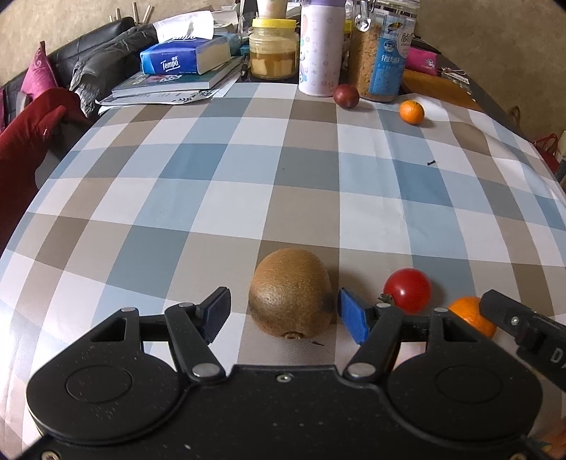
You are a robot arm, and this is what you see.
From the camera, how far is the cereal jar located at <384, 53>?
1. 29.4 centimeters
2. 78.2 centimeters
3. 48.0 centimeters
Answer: 1
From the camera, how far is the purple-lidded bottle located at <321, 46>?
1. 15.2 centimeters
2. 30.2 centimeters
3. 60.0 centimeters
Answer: 2
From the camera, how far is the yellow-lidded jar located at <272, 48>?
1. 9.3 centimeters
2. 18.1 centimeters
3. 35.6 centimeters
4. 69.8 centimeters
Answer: 3
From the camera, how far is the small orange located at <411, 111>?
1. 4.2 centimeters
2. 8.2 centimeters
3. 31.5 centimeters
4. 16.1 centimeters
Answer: 3
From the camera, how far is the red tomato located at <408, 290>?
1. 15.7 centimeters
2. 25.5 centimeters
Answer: 1
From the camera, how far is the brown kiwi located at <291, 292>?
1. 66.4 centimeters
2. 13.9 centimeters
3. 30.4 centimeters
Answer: 2
